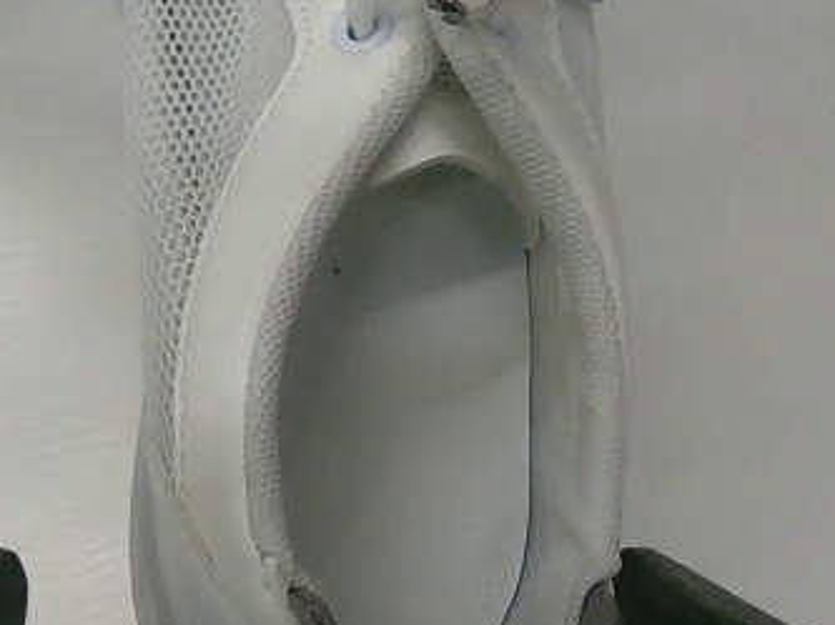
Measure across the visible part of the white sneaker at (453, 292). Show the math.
True span ≈ 6.6 cm
Endpoints: (152, 307), (617, 284)
Apparent span = √((617 - 152)² + (307 - 284)²) = 466 px
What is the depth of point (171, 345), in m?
0.133
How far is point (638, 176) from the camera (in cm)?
35.8
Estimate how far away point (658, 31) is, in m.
0.371
